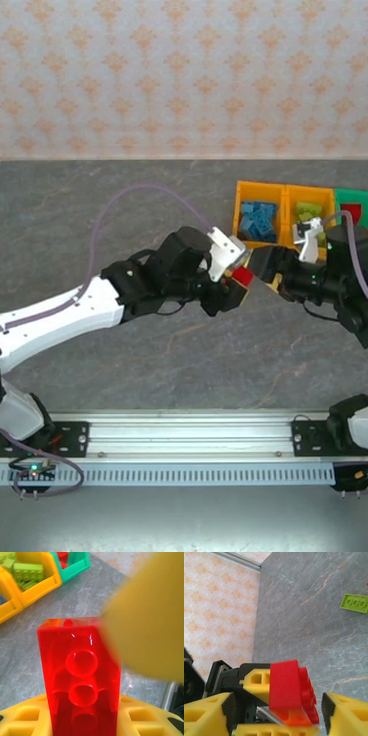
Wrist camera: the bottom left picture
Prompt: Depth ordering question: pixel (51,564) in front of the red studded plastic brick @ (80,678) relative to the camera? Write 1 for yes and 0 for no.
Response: 0

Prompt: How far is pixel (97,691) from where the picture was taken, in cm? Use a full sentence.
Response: In camera coordinates, pixel (97,691) has a depth of 6.1 cm.

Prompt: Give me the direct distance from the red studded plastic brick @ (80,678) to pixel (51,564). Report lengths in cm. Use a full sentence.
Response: As the crow flies, the red studded plastic brick @ (80,678) to pixel (51,564) is 35.4 cm.

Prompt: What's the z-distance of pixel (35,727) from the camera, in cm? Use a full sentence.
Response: Pixel (35,727) lies at roughly 5.6 cm from the camera.

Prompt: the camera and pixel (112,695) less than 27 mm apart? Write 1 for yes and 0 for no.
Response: 0

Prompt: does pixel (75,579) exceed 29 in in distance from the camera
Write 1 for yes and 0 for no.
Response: 0

